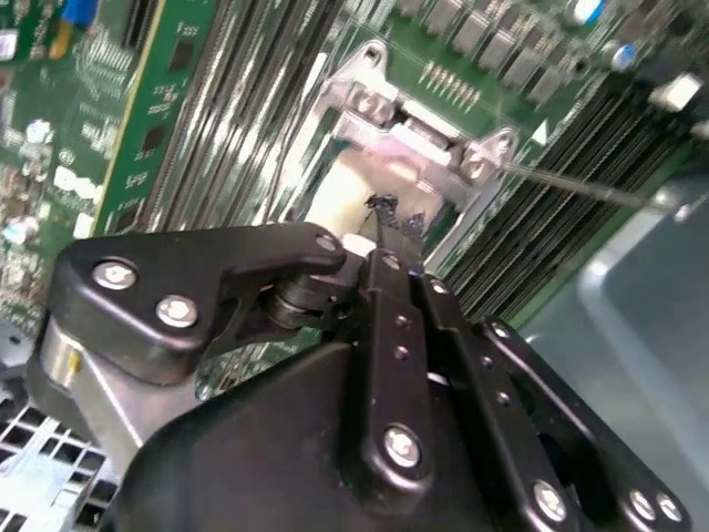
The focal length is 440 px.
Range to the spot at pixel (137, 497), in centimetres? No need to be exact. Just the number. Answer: 5
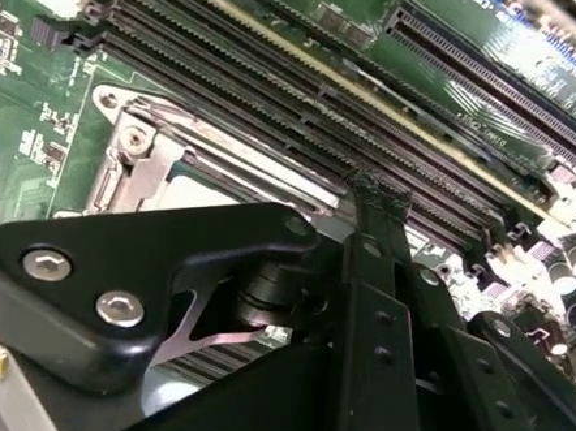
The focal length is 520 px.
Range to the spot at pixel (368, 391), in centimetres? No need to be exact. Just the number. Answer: 7
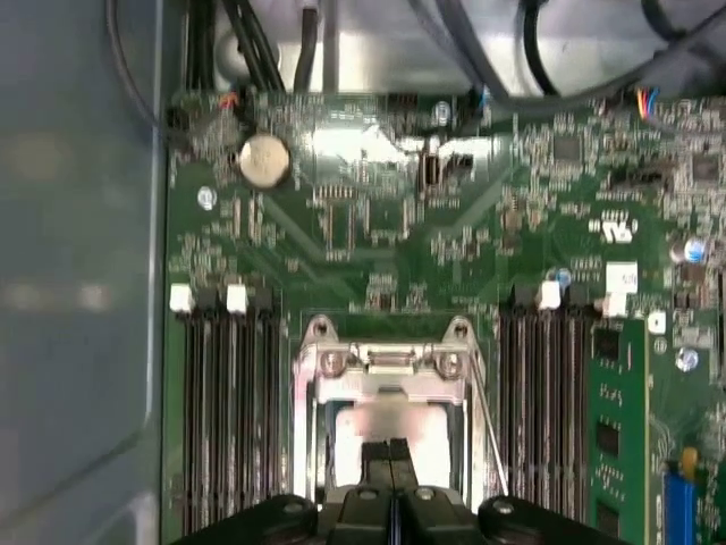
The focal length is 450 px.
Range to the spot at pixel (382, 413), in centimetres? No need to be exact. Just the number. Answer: 17
